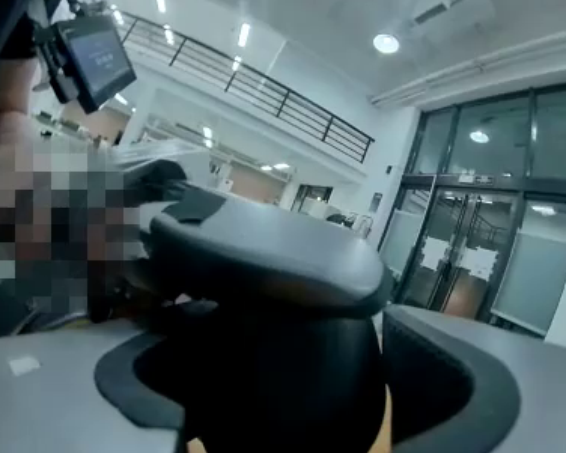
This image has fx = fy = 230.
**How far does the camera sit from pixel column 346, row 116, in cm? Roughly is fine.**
492 cm.

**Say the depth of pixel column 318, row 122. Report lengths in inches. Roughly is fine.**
186 in.

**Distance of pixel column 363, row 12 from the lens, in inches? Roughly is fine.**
121 in.

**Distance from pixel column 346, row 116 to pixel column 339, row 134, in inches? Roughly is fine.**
23 in.

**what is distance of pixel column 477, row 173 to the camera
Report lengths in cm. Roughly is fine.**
291 cm.

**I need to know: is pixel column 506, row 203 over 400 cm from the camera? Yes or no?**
No.

